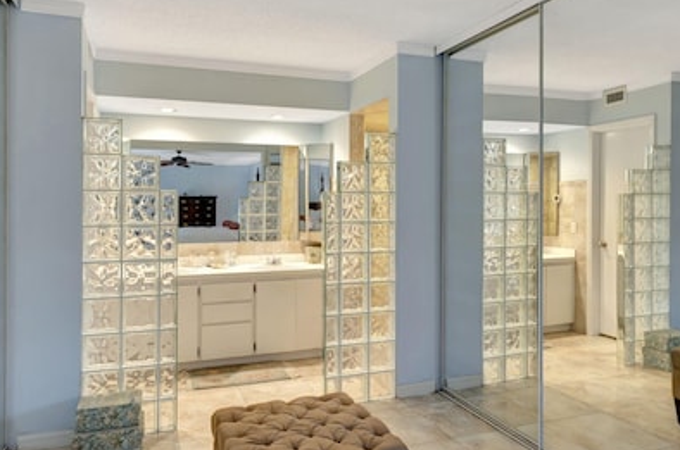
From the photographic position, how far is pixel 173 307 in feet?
10.6

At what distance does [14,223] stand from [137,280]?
0.73m

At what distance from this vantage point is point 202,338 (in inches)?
168

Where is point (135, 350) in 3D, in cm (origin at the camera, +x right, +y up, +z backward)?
(-125, -76, -316)

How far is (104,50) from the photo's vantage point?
144 inches

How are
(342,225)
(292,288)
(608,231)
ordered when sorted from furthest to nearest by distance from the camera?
(292,288), (342,225), (608,231)

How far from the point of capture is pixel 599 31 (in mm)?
2549

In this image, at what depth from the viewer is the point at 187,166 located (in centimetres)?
455

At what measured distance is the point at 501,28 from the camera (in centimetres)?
314

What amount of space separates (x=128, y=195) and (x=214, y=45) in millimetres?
1274

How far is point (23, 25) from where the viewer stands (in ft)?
8.98

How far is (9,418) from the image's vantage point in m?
2.89

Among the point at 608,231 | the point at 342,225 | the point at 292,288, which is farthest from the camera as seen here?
the point at 292,288

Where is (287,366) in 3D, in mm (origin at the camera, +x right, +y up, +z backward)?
(-452, -1191, -4455)

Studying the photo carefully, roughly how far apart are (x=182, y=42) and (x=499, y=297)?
2.76 m

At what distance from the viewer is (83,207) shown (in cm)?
297

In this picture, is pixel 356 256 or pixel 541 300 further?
pixel 356 256

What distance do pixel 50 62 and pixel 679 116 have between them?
3.16 m

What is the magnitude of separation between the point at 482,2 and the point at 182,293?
121 inches

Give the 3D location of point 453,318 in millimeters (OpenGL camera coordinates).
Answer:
(808, -658, -3767)

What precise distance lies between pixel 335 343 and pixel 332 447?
1658mm

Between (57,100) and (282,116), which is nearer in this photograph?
(57,100)
